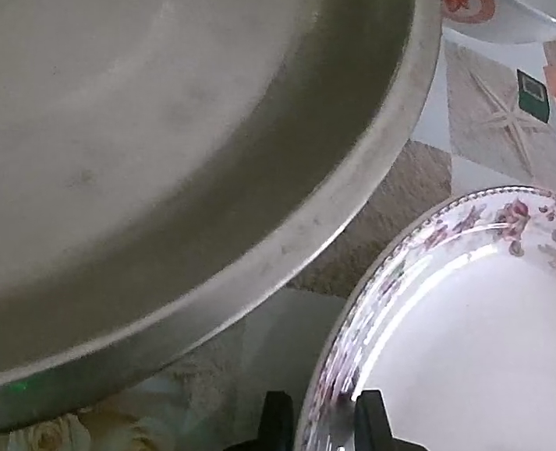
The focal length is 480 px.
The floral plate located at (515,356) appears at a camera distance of 15 centimetres.
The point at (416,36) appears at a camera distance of 10 centimetres.
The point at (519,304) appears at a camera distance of 15 centimetres.
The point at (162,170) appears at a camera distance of 11 centimetres.
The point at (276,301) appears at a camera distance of 13 centimetres.
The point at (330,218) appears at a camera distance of 8 centimetres.
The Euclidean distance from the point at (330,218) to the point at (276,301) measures 6 centimetres.
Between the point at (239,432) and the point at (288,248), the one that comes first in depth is the point at (288,248).
